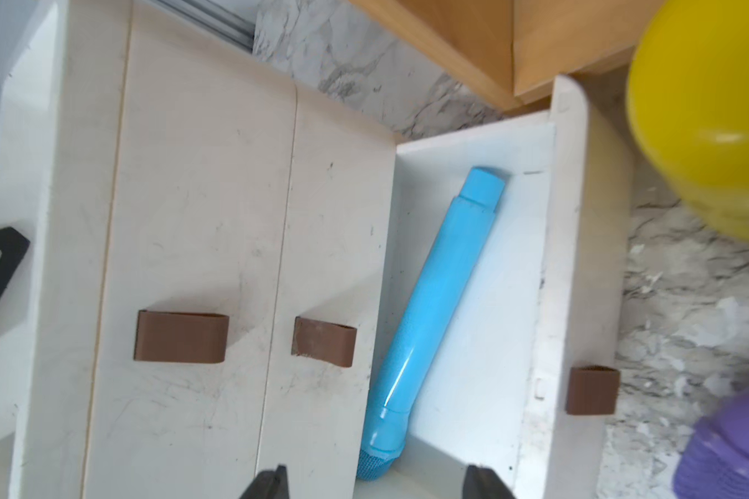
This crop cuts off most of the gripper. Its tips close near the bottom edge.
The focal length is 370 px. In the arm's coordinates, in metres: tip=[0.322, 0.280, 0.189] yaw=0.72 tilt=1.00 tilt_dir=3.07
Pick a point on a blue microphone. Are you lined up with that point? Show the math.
Blue microphone: pixel (428, 320)
Where the gripper would land, going straight down: (548, 435)
Offset right in the picture ≈ -0.097 m
Offset up in the picture ≈ 0.056 m
Picture right, in the arm's axes = (cos(yaw), sin(yaw)) = (cos(0.72), sin(0.72)) = (0.752, 0.659)
Picture up, in the arm's axes = (-sin(yaw), cos(yaw)) = (-0.659, 0.752)
Move = offset right · picture right + offset up · picture up = -0.097 · (0.752, 0.659) + 0.056 · (-0.659, 0.752) = (-0.110, -0.022) m
New position = tip + move = (0.322, 0.280) + (-0.110, -0.022) = (0.212, 0.258) m
Length of the move = √((-0.110)² + (-0.022)²) = 0.112 m
Lined up (within 0.02 m)? 0.112 ≥ 0.02, so no
